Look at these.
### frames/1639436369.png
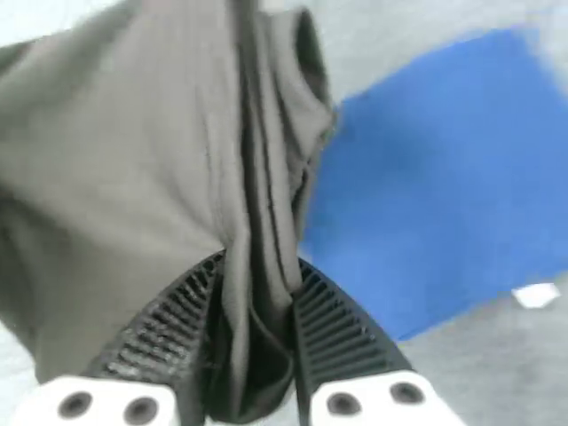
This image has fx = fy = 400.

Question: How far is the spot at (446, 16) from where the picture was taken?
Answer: About 25.5 centimetres.

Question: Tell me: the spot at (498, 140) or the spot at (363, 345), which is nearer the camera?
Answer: The spot at (363, 345).

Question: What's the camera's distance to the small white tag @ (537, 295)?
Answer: About 24.5 centimetres.

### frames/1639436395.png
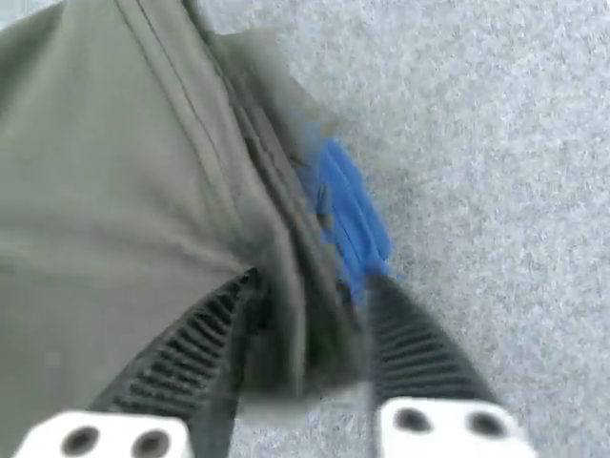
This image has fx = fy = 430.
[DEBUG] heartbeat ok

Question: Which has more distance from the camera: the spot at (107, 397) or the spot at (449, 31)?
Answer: The spot at (449, 31).

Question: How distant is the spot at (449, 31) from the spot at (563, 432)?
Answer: About 24.1 centimetres.

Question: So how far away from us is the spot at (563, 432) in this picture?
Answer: About 24.6 centimetres.

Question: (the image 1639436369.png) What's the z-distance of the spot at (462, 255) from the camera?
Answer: About 22.5 centimetres.

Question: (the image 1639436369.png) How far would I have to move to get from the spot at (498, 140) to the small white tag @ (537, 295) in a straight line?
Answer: About 9.9 centimetres.

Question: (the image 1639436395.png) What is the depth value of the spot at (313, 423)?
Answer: About 22.7 centimetres.

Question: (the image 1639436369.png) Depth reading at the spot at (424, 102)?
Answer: About 23.3 centimetres.

